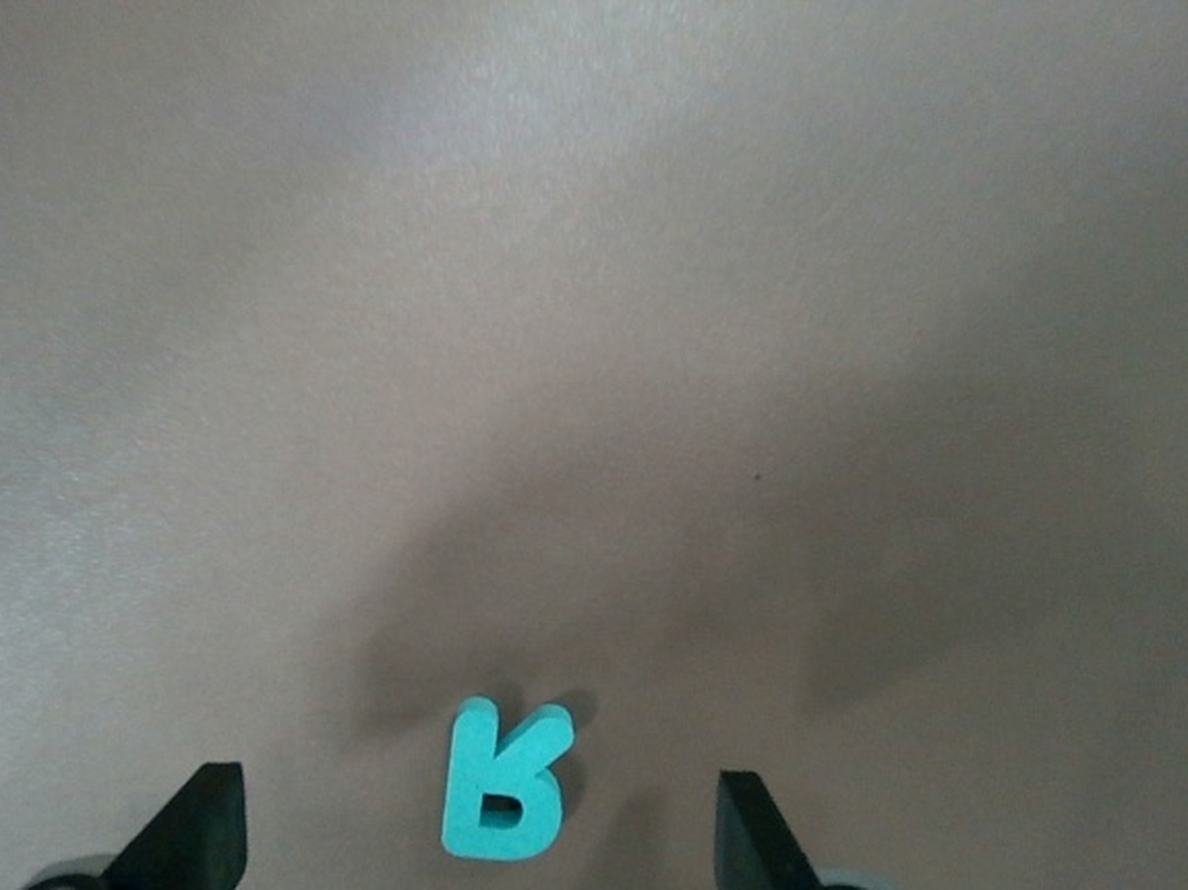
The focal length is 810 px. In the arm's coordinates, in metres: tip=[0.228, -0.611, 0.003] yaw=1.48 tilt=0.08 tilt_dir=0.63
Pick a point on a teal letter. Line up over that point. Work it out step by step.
Teal letter: at (503, 783)
Going straight down, the gripper lands at: (482, 795)
Error right in the picture ~ 0.005 m
Error up in the picture ~ 0.002 m
Picture right, in the arm's axes = (cos(yaw), sin(yaw)) = (cos(1.48), sin(1.48)) = (0.091, 0.996)
Picture up, in the arm's axes = (-sin(yaw), cos(yaw)) = (-0.996, 0.091)
Move = error right * picture right + error up * picture up = 0.005 * (0.091, 0.996) + 0.002 * (-0.996, 0.091) = (-0.002, 0.005) m
New position = tip + move = (0.228, -0.611) + (-0.002, 0.005) = (0.226, -0.606) m
Length of the move = sqrt((-0.002)**2 + 0.005**2) = 0.005 m
Lined up already (within 0.02 m)? 0.005 < 0.02, so yes
